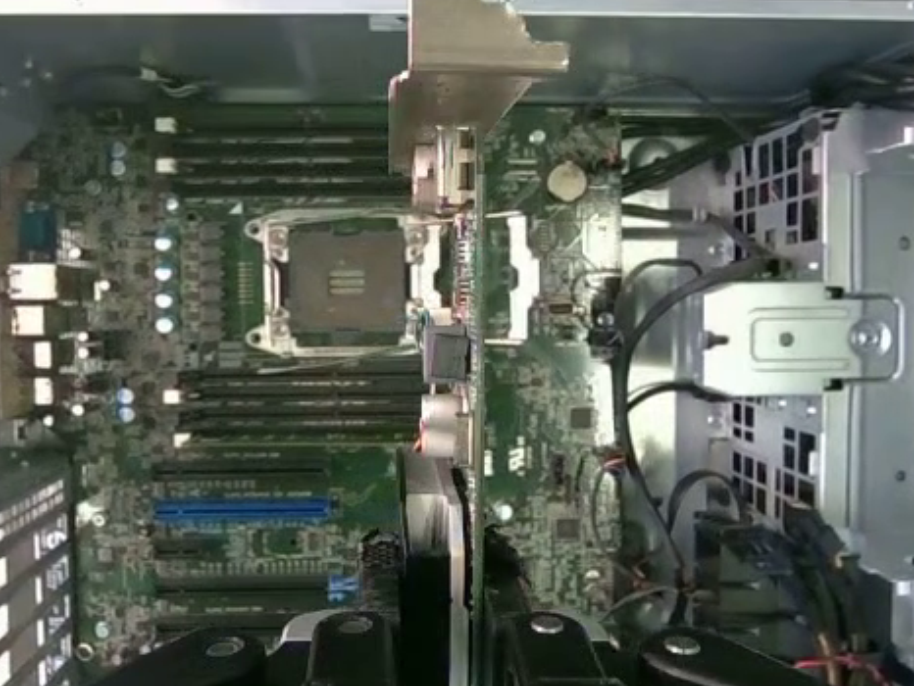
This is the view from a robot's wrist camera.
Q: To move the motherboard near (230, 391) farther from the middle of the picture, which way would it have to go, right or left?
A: left
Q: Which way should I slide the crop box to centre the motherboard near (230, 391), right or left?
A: left
